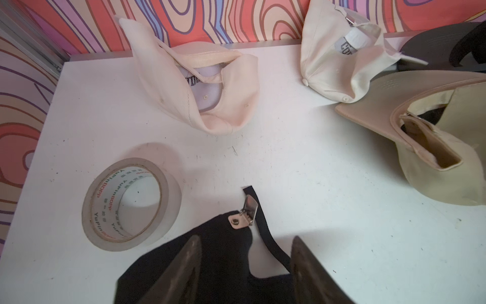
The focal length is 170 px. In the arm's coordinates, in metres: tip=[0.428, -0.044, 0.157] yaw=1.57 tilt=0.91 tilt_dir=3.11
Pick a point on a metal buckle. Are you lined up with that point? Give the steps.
Metal buckle: at (242, 220)
Spot straight below the gripper: (240, 239)
Offset right in the image ≈ 0.003 m
Offset up in the image ≈ 0.022 m
Image right, in the arm's axes = (cos(yaw), sin(yaw)) = (cos(1.57), sin(1.57)) = (0.001, 1.000)
Image up, in the arm's axes = (-sin(yaw), cos(yaw)) = (-1.000, 0.001)
Move = offset right × image right + offset up × image up = 0.003 × (0.001, 1.000) + 0.022 × (-1.000, 0.001) = (-0.022, 0.003) m
Goal = tip + move = (0.428, -0.044) + (-0.022, 0.003) = (0.406, -0.041) m
Distance to move = √((-0.022)² + 0.003²) = 0.022 m
Lined up (within 0.02 m)? 0.022 ≥ 0.02, so no
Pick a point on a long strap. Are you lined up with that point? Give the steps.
Long strap: at (276, 250)
Spot straight below the gripper: (240, 239)
Offset right in the image ≈ 0.046 m
Offset up in the image ≈ -0.013 m
Image right, in the arm's axes = (cos(yaw), sin(yaw)) = (cos(1.57), sin(1.57)) = (0.001, 1.000)
Image up, in the arm's axes = (-sin(yaw), cos(yaw)) = (-1.000, 0.001)
Move = offset right × image right + offset up × image up = 0.046 × (0.001, 1.000) + (-0.013) × (-1.000, 0.001) = (0.013, 0.046) m
Goal = tip + move = (0.428, -0.044) + (0.013, 0.046) = (0.441, 0.002) m
Distance to move = √(0.013² + 0.046²) = 0.048 m
Lined up (within 0.02 m)? 0.048 ≥ 0.02, so no
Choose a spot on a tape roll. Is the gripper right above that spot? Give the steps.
Tape roll: at (132, 175)
Spot straight below the gripper: (240, 239)
Offset right in the image ≈ -0.146 m
Offset up in the image ≈ 0.073 m
Image right, in the arm's axes = (cos(yaw), sin(yaw)) = (cos(1.57), sin(1.57)) = (0.001, 1.000)
Image up, in the arm's axes = (-sin(yaw), cos(yaw)) = (-1.000, 0.001)
Move = offset right × image right + offset up × image up = -0.146 × (0.001, 1.000) + 0.073 × (-1.000, 0.001) = (-0.073, -0.146) m
Goal = tip + move = (0.428, -0.044) + (-0.073, -0.146) = (0.355, -0.190) m
Distance to move = √((-0.073)² + (-0.146)²) = 0.163 m
Lined up (within 0.02 m)? 0.163 ≥ 0.02, so no
